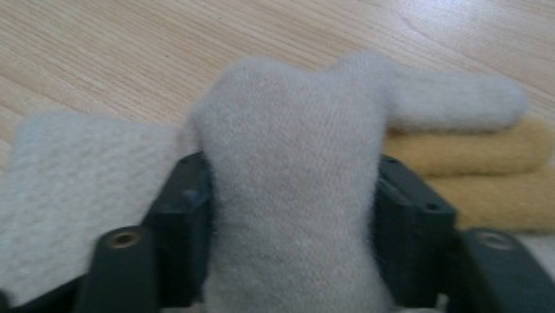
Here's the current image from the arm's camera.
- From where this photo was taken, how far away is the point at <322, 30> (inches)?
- That's 5.8 in.
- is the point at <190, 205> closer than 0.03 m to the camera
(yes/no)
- No.
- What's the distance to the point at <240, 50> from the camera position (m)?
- Estimated at 0.140 m.
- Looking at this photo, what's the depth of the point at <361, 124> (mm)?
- Its depth is about 89 mm.
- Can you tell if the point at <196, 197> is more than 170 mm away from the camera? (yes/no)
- No.
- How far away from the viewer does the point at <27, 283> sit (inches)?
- Maybe 3.3 in.
